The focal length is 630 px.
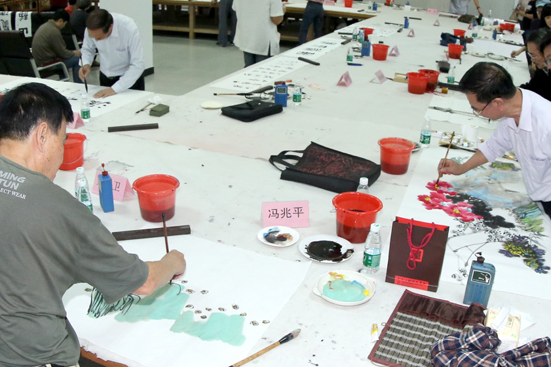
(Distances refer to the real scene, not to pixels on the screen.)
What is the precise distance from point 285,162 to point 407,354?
1.67 meters

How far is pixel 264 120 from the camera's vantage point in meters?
4.34

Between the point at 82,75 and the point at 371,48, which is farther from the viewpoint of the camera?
the point at 371,48

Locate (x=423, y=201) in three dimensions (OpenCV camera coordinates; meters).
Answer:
(0.74, 0.09, 3.12)

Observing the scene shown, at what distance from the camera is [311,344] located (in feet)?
6.80

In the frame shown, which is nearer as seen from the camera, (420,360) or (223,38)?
(420,360)

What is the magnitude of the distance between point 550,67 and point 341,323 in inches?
93.2

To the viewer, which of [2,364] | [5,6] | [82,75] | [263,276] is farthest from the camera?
[5,6]

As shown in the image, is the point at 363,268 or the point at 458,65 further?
the point at 458,65

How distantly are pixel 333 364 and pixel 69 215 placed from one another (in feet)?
3.02

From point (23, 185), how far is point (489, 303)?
1.64 metres

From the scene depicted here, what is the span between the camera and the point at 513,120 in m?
2.86

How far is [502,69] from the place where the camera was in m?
2.66

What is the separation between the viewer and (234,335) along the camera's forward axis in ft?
6.90

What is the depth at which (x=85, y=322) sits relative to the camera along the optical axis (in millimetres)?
2193

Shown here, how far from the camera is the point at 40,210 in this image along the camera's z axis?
1636mm

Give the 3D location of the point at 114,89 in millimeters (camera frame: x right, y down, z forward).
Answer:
(-1251, -739, 4939)

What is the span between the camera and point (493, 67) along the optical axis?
2.69 m

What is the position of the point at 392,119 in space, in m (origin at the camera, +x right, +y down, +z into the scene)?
(0.84, -0.46, 4.46)

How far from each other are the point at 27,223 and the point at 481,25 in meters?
9.10

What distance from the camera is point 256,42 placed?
747cm

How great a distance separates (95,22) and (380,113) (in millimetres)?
2262

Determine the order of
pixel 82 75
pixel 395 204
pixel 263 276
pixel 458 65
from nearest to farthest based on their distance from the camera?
pixel 263 276 < pixel 395 204 < pixel 82 75 < pixel 458 65
